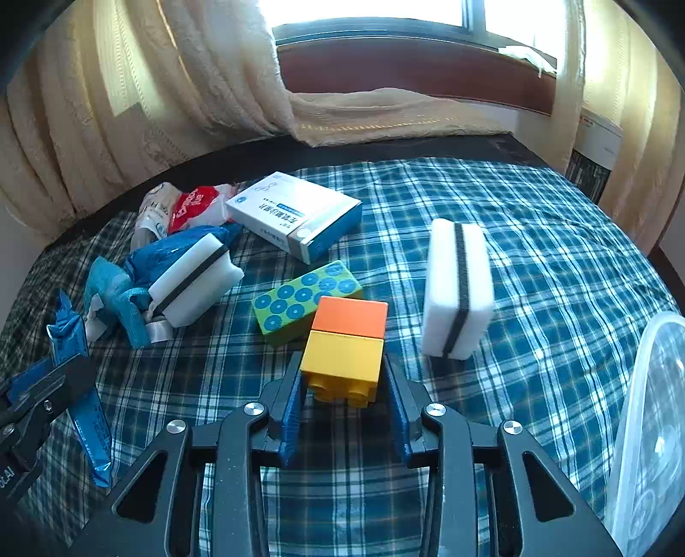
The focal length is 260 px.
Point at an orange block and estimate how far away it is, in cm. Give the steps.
Location: (350, 316)
Opposite edges: (315, 312), (386, 321)
Span in the image = sqrt((386 - 315)^2 + (321 - 312)^2) = 72 px
Real span ≈ 3.1 cm
Depth = focal length * real span / span in the image = 260 * 3.1 / 72 = 11.2 cm
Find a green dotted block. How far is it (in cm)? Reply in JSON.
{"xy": [300, 296], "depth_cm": 14.5}
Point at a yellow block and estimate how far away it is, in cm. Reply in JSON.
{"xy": [343, 364], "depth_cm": 10.1}
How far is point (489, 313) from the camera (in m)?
0.093
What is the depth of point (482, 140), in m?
0.324
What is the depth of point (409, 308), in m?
0.148
